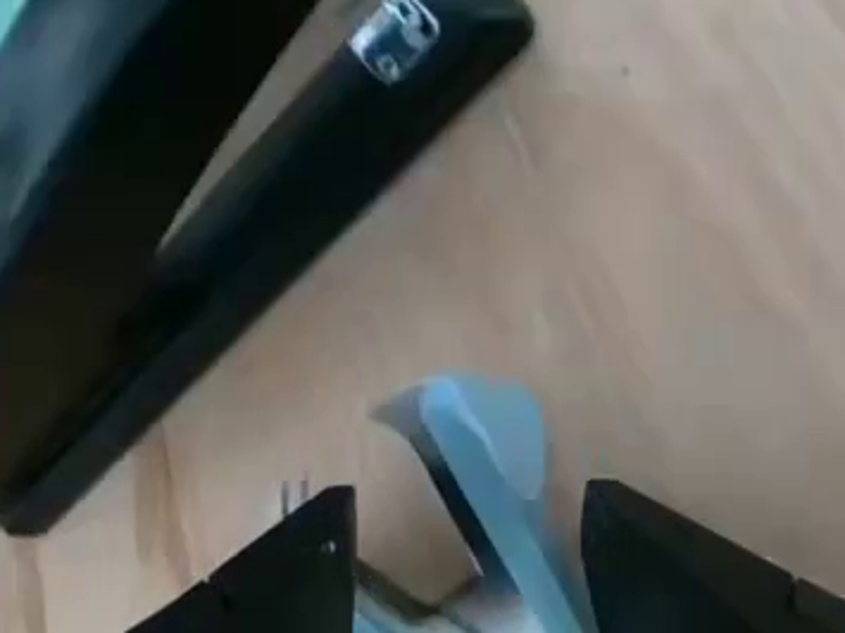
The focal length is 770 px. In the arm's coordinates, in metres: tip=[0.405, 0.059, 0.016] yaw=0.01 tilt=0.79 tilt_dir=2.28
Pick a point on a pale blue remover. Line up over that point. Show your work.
Pale blue remover: at (486, 553)
Going straight down, the gripper lands at: (466, 512)
Error right in the picture ≈ 0.004 m
Error up in the picture ≈ -0.006 m
Picture right, in the arm's axes = (cos(yaw), sin(yaw)) = (cos(0.01), sin(0.01)) = (1.000, 0.010)
Picture up, in the arm's axes = (-sin(yaw), cos(yaw)) = (-0.010, 1.000)
Move = error right * picture right + error up * picture up = 0.004 * (1.000, 0.010) + (-0.006) * (-0.010, 1.000) = (0.004, -0.006) m
Goal = tip + move = (0.405, 0.059) + (0.004, -0.006) = (0.409, 0.053) m
Distance to move = sqrt(0.004^2 + (-0.006)^2) = 0.007 m
Lined up already (within 0.02 m)? 0.007 < 0.02, so yes
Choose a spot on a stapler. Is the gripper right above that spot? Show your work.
Stapler: at (155, 222)
Going straight down, the gripper lands at: (466, 512)
Error right in the picture ≈ -0.043 m
Error up in the picture ≈ 0.045 m
Picture right, in the arm's axes = (cos(yaw), sin(yaw)) = (cos(0.01), sin(0.01)) = (1.000, 0.010)
Picture up, in the arm's axes = (-sin(yaw), cos(yaw)) = (-0.010, 1.000)
Move = error right * picture right + error up * picture up = -0.043 * (1.000, 0.010) + 0.045 * (-0.010, 1.000) = (-0.043, 0.045) m
Goal = tip + move = (0.405, 0.059) + (-0.043, 0.045) = (0.362, 0.104) m
Distance to move = sqrt((-0.043)^2 + 0.045^2) = 0.062 m
Lined up (within 0.02 m)? 0.062 >= 0.02, so no
